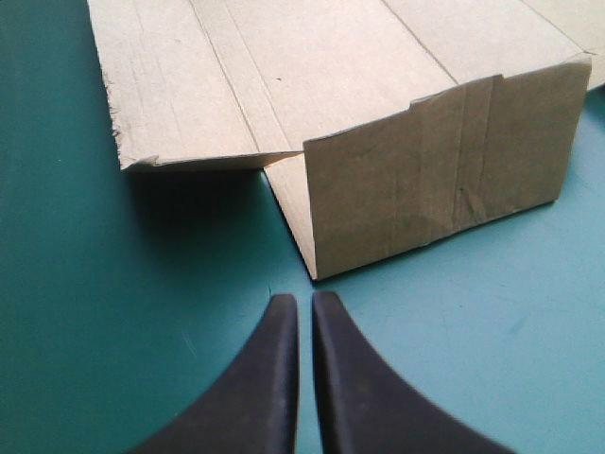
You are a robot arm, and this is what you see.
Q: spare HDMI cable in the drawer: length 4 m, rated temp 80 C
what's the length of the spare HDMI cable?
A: The spare HDMI cable is 4 m long.
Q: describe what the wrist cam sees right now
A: A piece of folded brown cardboard, which looks like a box with open flaps, sits on a teal surface toward the top of the view. Two dark, narrow gripper fingers point up from the bottom edge, with nothing held between them. The left side of the surface is more shadowed than the right.
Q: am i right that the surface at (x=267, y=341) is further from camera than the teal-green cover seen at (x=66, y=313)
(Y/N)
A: N
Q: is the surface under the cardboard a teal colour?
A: Yes, it's teal.
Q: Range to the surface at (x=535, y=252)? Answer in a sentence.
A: In camera coordinates, the surface at (x=535, y=252) has a depth of 29.5 centimeters.
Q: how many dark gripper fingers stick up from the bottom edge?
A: There are two dark fingers.
